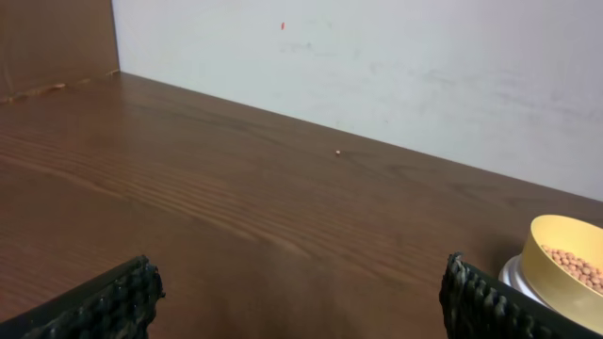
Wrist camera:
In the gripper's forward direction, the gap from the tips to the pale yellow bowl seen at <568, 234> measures 0.182 m.
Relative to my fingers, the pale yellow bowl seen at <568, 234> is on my right.
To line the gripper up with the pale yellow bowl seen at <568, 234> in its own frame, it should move 0.273 m to the right and 0.126 m down.
